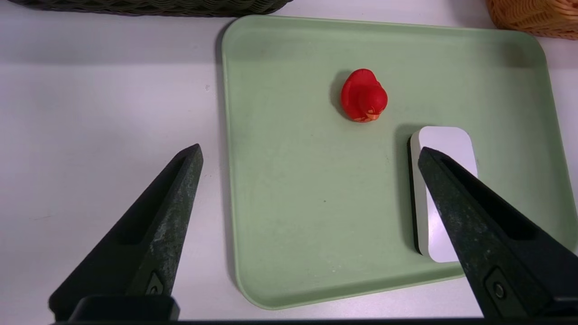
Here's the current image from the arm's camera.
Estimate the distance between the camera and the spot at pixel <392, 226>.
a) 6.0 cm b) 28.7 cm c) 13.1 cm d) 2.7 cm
b
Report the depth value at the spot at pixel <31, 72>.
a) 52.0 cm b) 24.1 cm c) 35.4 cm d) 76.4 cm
b
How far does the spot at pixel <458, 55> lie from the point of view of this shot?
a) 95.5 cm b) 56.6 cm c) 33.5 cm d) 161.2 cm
c
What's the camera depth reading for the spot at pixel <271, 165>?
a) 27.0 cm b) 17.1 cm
a
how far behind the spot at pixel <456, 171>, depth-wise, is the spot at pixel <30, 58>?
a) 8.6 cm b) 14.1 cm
b
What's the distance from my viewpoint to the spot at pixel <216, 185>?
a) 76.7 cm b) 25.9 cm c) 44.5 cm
b
